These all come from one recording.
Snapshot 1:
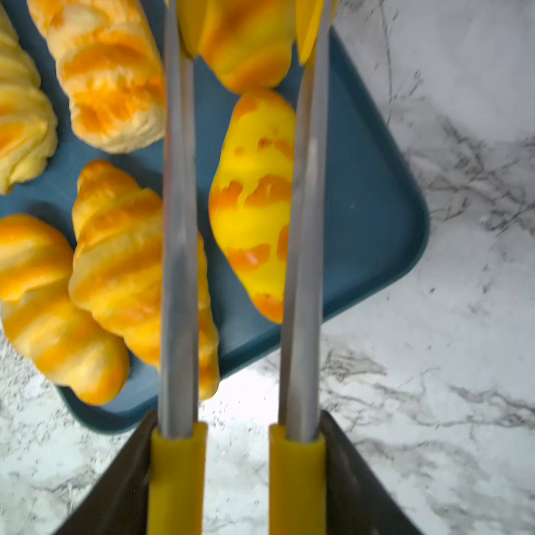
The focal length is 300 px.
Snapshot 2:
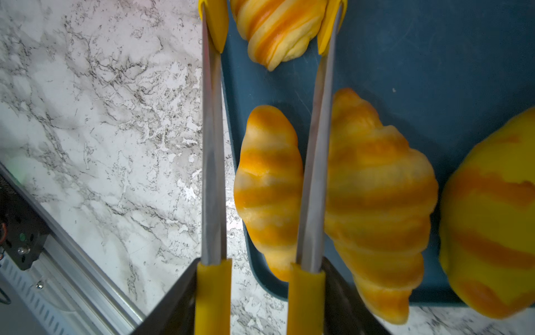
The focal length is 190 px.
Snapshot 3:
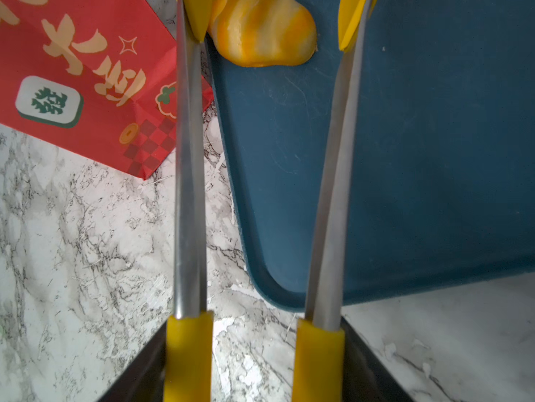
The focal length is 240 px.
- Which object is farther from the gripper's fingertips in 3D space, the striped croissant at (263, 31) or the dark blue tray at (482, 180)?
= striped croissant
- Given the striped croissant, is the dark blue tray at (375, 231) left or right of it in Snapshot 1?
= right
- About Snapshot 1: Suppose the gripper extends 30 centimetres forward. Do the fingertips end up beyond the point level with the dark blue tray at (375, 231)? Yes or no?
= Yes.
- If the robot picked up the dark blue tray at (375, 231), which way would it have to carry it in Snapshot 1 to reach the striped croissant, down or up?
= down
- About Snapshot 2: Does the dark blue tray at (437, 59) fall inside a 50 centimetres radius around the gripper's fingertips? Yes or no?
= Yes.
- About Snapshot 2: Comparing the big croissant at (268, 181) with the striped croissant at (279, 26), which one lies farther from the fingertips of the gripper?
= striped croissant
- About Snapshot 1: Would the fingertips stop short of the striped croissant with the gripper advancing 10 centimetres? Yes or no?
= No.
